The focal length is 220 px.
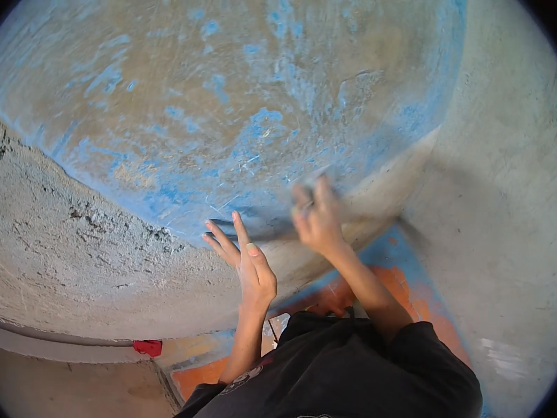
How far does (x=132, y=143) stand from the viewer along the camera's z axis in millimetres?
174

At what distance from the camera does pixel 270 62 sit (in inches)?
7.36

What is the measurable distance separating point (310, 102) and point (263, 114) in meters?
0.069

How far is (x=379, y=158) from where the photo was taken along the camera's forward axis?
1.542 feet

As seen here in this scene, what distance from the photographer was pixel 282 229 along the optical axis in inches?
19.45

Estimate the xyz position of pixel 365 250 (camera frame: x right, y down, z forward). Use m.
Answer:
(0.554, 0.258, 1.270)

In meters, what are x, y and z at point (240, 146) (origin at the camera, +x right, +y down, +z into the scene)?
(-0.047, -0.078, 0.259)

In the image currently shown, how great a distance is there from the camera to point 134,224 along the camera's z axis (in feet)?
0.827

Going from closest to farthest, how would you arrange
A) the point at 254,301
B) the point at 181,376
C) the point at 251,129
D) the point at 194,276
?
the point at 251,129 → the point at 254,301 → the point at 194,276 → the point at 181,376

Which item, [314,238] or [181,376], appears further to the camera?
[181,376]

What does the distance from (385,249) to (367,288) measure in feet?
3.325

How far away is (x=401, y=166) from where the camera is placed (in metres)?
0.601

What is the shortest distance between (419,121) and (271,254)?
0.541 metres

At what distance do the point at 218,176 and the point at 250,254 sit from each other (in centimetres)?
12.6

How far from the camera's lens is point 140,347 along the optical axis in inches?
46.13

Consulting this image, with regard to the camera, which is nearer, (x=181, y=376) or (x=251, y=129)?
(x=251, y=129)

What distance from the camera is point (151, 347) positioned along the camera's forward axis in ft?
4.065

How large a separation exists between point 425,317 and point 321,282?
2.570ft

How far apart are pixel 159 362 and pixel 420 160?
2.186 m

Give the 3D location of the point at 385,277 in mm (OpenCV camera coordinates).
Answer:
(687, 427, 1196)

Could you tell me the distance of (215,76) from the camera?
0.173 metres

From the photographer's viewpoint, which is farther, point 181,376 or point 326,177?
point 181,376

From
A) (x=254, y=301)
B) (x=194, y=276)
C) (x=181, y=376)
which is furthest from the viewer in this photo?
(x=181, y=376)
